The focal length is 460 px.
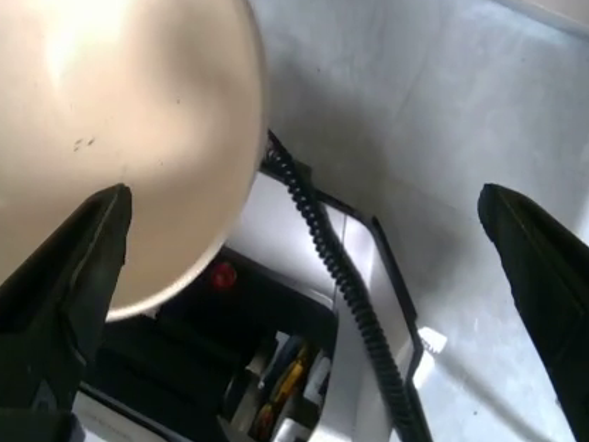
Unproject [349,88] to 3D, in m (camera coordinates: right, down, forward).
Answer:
(0.077, -0.189, 0.666)

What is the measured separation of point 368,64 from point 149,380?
1.627 ft

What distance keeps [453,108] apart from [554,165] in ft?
0.497

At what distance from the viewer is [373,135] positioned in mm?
671

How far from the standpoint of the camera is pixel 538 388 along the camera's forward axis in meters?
0.706

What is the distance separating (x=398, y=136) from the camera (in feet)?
2.181

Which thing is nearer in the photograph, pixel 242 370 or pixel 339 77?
pixel 242 370

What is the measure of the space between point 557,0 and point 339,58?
270 mm

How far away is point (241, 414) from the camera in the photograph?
485mm

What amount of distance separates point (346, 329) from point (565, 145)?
0.400 m

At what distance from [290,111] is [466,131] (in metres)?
0.247

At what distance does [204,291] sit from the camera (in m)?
0.524

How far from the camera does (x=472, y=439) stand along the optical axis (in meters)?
0.741

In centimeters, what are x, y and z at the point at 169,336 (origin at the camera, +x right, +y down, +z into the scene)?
(-13.9, 12.7, 51.0)

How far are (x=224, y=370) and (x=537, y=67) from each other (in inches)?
21.33

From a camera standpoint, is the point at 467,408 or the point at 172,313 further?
the point at 467,408

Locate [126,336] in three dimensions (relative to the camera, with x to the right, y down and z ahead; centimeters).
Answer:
(-18.2, 12.5, 49.9)

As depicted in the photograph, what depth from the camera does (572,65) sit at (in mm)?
595

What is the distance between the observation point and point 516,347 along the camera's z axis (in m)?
0.699

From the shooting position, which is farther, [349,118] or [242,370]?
[349,118]

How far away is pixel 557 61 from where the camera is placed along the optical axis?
0.597m
